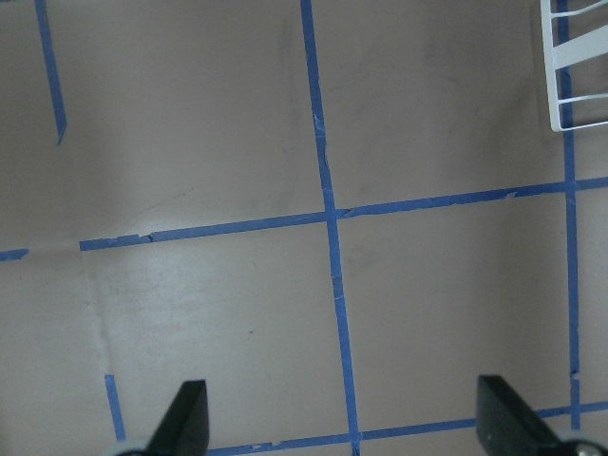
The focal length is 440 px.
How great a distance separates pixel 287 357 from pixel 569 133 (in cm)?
35.6

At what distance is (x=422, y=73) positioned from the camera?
1.366 ft

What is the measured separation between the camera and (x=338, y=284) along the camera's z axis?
1.462ft

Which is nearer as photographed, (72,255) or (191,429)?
(191,429)

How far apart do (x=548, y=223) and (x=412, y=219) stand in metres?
0.136

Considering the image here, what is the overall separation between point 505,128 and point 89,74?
0.398m

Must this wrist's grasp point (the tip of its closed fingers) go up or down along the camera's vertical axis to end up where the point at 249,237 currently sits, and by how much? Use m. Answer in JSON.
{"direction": "up", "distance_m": 0.049}

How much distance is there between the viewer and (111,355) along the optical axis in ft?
1.489

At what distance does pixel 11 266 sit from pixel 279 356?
283 millimetres

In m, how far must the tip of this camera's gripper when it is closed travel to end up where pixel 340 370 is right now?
0.314

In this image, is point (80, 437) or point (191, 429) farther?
point (80, 437)

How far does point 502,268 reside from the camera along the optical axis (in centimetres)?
44.6

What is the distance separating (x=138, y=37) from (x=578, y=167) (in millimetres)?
438

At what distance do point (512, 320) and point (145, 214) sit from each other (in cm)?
38.5

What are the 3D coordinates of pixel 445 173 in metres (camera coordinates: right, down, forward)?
(0.135, -0.053, 0.431)

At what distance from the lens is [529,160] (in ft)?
1.409

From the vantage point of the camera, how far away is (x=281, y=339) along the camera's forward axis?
17.86 inches

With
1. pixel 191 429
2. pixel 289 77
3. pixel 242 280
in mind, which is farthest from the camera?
pixel 242 280

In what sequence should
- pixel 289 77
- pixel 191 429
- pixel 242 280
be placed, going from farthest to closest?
pixel 242 280 → pixel 289 77 → pixel 191 429

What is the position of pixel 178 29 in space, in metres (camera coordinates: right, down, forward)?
(-0.118, -0.183, 0.408)

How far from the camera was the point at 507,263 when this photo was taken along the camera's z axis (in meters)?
0.445

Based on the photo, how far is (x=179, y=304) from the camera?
1.466 feet

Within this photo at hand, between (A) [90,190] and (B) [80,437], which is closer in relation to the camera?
(A) [90,190]

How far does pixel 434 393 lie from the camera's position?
0.465 meters

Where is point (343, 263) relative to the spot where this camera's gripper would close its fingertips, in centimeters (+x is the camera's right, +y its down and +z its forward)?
(2.6, -2.2, 28.3)

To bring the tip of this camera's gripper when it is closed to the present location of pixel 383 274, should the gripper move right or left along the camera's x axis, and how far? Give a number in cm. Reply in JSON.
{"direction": "right", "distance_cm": 6.6}

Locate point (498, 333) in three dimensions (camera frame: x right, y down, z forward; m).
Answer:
(0.198, 0.109, 0.456)
